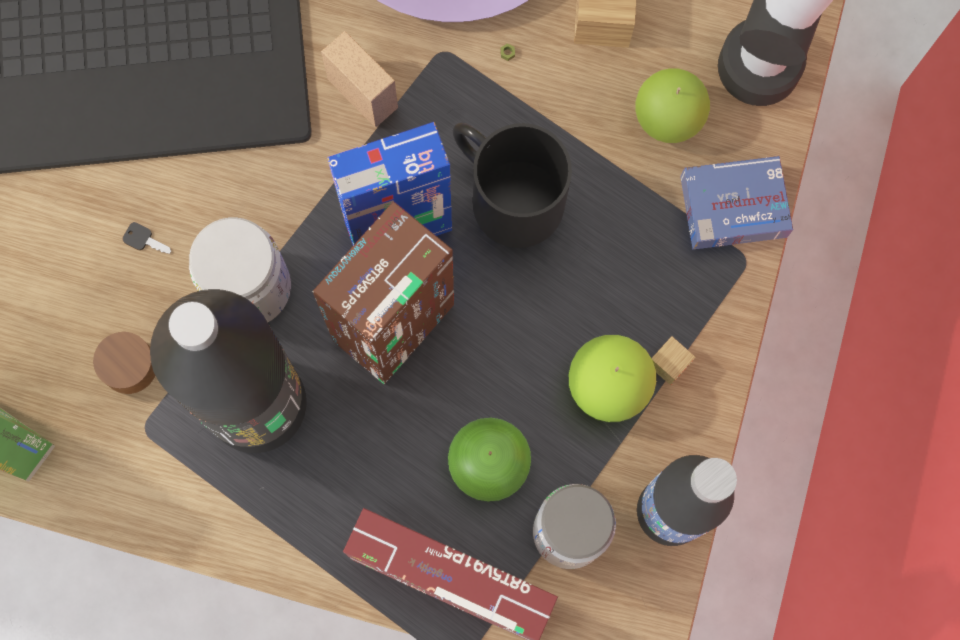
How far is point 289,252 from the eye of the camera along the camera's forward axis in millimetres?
1319

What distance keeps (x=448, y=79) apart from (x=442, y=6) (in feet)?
0.22

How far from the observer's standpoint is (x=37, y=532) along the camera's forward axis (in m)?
1.99

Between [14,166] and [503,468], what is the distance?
519 mm

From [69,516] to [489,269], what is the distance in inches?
16.60

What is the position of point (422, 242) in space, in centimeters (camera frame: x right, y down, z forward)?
(-4.4, -5.9, 113.3)

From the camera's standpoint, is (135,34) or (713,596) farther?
(713,596)

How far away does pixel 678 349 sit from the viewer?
127.5 cm

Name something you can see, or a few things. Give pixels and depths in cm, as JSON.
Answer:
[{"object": "key", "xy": [142, 238], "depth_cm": 131.8}]

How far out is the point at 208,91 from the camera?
1341 millimetres

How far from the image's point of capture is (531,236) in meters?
1.29

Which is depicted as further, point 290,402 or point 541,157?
point 541,157

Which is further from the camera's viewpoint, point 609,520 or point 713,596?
point 713,596

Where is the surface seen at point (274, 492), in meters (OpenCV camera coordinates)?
(-0.177, 0.148, 1.271)

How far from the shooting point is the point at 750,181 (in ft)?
4.30

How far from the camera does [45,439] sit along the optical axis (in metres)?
1.27

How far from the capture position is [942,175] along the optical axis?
1728 millimetres

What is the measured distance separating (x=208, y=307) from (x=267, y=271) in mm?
192
